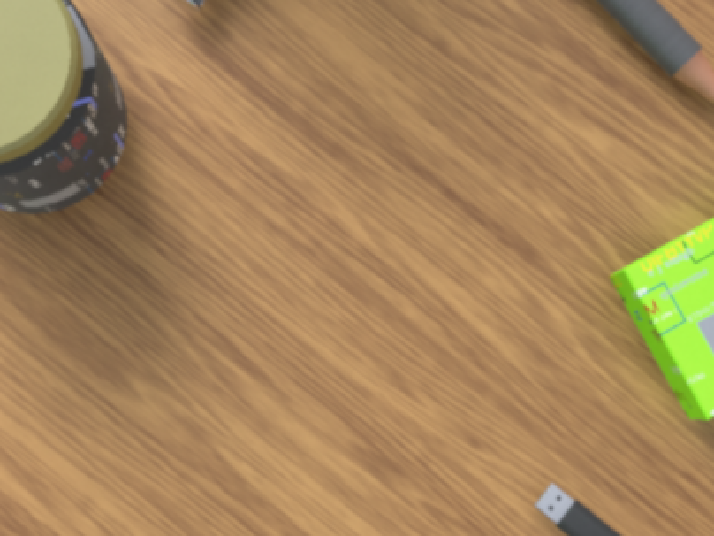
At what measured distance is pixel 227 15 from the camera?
55.1cm

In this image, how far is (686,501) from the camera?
536 mm

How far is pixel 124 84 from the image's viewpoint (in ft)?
1.790

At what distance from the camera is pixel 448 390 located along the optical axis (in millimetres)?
537

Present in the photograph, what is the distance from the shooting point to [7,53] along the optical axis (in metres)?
0.434

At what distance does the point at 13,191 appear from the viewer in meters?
0.480

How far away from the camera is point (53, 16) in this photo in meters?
0.436
